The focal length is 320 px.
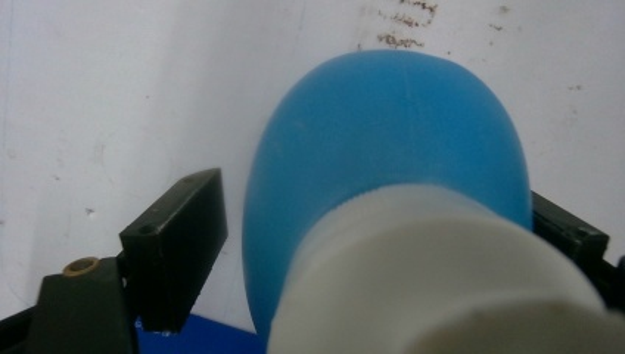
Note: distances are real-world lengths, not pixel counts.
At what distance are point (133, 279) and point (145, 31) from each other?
185mm

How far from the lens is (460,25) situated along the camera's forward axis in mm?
195

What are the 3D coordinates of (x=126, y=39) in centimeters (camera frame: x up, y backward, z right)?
(8.9, -20.3, -12.0)

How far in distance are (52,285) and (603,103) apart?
0.283 metres

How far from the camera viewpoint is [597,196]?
21.5 centimetres

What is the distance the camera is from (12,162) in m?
0.225

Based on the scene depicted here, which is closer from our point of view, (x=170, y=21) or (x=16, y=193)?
(x=170, y=21)

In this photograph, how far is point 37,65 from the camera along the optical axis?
0.209m

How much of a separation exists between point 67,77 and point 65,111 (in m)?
0.023

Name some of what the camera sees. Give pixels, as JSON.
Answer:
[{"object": "white collar", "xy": [435, 273]}]

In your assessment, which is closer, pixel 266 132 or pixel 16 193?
pixel 266 132

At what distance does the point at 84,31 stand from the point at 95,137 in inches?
2.68

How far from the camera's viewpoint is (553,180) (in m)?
0.214

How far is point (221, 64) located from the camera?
0.205m

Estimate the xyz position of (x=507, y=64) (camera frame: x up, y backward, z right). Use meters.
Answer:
(0.071, -0.198, 0.122)

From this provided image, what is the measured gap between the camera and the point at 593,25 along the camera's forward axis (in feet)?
0.630

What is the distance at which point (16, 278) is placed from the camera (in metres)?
0.245

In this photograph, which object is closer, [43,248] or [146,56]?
[146,56]
